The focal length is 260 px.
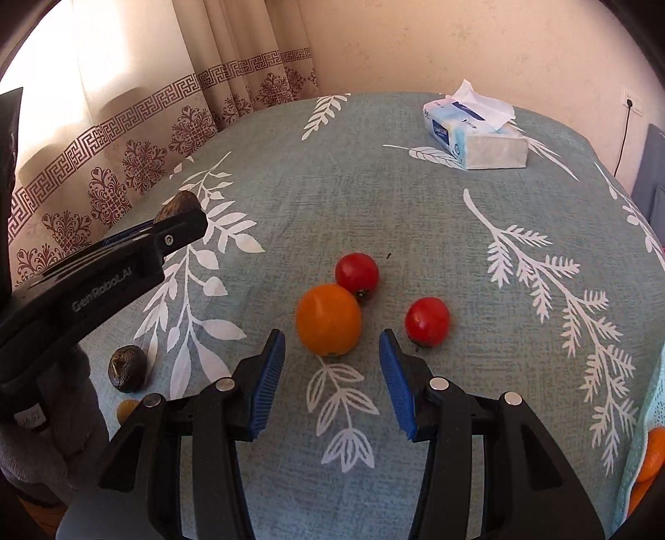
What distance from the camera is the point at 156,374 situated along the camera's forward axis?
0.152m

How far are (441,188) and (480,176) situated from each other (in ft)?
0.173

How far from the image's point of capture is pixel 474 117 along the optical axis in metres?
0.212

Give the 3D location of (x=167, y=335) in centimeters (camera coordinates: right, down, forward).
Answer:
(-13.2, 5.1, 17.4)

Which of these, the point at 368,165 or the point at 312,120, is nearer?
the point at 368,165

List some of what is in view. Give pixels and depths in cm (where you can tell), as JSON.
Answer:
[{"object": "smooth orange citrus fruit", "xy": [329, 319], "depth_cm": 12.9}, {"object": "pale blue perforated plastic basket", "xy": [652, 409]}, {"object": "white-and-blue tissue pack", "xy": [478, 132], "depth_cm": 19.7}]

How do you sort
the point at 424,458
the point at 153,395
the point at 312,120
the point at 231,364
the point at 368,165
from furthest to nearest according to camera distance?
the point at 312,120, the point at 368,165, the point at 231,364, the point at 424,458, the point at 153,395

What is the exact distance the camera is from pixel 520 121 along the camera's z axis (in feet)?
0.922

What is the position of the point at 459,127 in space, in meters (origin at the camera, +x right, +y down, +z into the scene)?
(0.135, -0.151, 0.209)

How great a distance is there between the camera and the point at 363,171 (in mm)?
254

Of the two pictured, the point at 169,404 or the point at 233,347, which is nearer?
the point at 169,404

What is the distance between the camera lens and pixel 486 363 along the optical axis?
0.119 metres

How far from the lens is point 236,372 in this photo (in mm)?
86

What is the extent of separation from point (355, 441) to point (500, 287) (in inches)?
5.18

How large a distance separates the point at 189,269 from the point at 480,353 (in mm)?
243

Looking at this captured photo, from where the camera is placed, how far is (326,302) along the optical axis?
0.438ft

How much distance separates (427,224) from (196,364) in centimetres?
20.4

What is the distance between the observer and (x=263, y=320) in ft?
0.551
